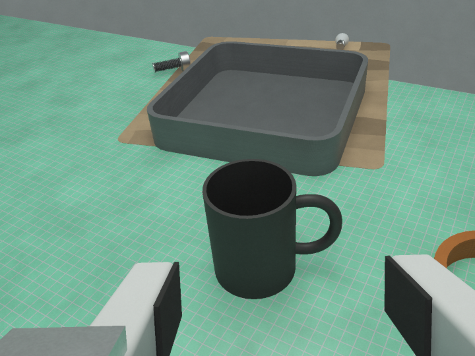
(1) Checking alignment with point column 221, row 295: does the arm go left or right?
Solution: Left.
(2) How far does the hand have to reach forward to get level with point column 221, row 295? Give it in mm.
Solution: 215mm.
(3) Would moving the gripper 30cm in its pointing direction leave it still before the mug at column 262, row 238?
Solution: No.
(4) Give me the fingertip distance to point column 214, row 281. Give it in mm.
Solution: 246mm.
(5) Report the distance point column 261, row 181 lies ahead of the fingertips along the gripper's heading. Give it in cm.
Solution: 23.2cm.
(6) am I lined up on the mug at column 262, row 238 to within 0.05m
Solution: Yes.
